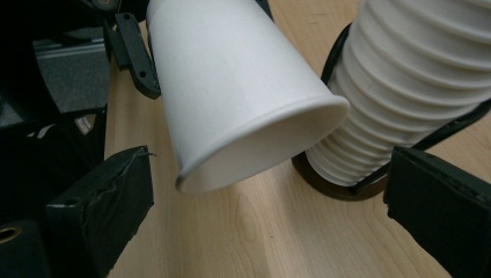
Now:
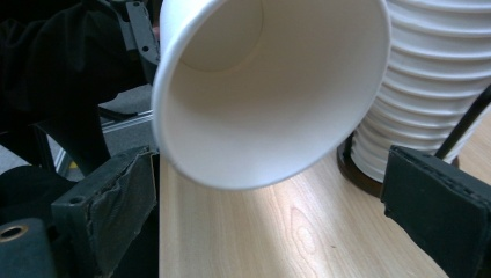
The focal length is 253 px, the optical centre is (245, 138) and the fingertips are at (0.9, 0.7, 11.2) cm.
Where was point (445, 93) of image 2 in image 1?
[399, 125]
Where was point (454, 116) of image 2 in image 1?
[403, 144]
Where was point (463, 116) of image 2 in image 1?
[413, 145]
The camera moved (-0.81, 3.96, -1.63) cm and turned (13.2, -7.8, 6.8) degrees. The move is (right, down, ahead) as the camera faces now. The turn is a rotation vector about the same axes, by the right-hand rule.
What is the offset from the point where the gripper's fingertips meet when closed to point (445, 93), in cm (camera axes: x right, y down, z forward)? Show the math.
Same point in image 1: (399, 125)
Lens distortion: small
Corrected for the turn = (399, 125) rotated by (-13.2, 7.8, -6.8) degrees = (453, 163)
Disparity in y = 163 - 93 = 70 px
Pixels from centre = 163 - 138 = 25 px
Depth = (focal length * move down - pixels from centre * move ahead) / disparity = (253 * 3.96 - 25 * (-1.63)) / 70 = (1001.88 - (-40.75)) / 70 = 1042.63 / 70 = 14.9 cm
Right of the camera = (x - centre x) * depth / focal length = (445 - 245) * 14.9 / 253 = 11.8 cm
Down from the camera = (y - centre y) * depth / focal length = (93 - 138) * 14.9 / 253 = -2.7 cm
From the fingertips = (right, down, depth) - fingertips = (11.8, -2.7, 14.9) - (0.9, 0.7, 11.2) = (10.9, -3.4, 3.7) cm
Between the fingers? no
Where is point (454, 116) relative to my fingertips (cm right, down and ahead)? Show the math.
Same point in image 1: (403, 144)
Lens distortion: small
Corrected for the turn = (403, 144) rotated by (-13.2, 7.8, -6.8) degrees = (464, 184)
Disparity in y = 184 - 116 = 68 px
Pixels from centre = 184 - 138 = 46 px
Depth = (focal length * move down - pixels from centre * move ahead) / disparity = (253 * 3.96 - 46 * (-1.63)) / 68 = (1001.88 - (-74.98)) / 68 = 1076.86 / 68 = 15.8 cm
Right of the camera: about 13.2 cm
Down from the camera: about -1.4 cm
From the fingertips = (right, down, depth) - fingertips = (13.2, -1.4, 15.8) - (0.9, 0.7, 11.2) = (12.3, -2.1, 4.6) cm
Between the fingers? no
